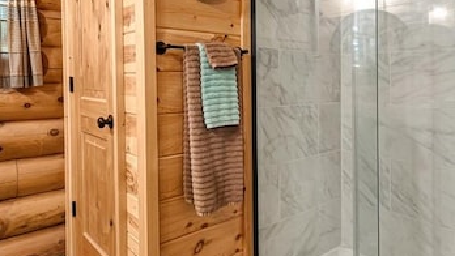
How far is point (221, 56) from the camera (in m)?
1.47
